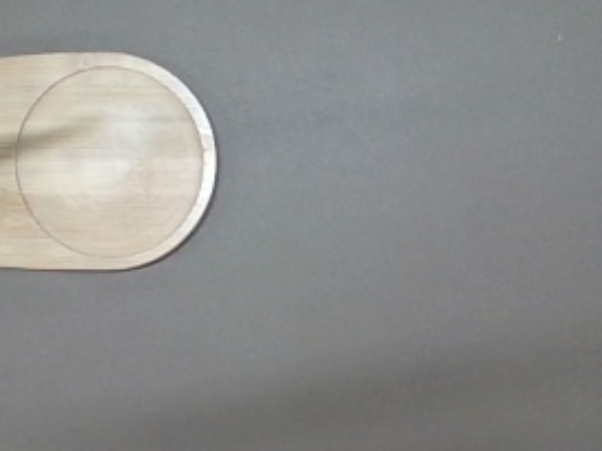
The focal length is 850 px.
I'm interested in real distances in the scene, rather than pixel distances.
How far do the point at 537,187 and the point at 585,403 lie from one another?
0.144 meters

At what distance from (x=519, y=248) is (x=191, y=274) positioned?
211mm

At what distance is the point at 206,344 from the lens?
54.6 centimetres

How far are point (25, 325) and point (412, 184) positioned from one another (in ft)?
0.875

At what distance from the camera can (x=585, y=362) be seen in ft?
1.794

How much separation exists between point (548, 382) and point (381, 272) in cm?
12.9

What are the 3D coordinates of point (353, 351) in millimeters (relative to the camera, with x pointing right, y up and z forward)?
(34, -82, 546)

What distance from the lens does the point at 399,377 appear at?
54.6 cm

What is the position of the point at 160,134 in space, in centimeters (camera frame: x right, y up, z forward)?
(-8.8, 5.6, 53.8)

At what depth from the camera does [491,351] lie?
1.793ft

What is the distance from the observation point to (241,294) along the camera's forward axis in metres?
0.546

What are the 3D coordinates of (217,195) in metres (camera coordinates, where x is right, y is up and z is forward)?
(-0.054, 0.018, 0.547)

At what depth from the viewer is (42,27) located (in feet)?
1.796

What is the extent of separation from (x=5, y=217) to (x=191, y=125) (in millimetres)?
133

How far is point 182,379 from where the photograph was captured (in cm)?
54.6

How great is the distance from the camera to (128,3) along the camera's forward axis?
1.798 ft

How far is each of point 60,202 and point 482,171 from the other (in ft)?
0.883

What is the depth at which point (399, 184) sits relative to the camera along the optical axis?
0.547 metres
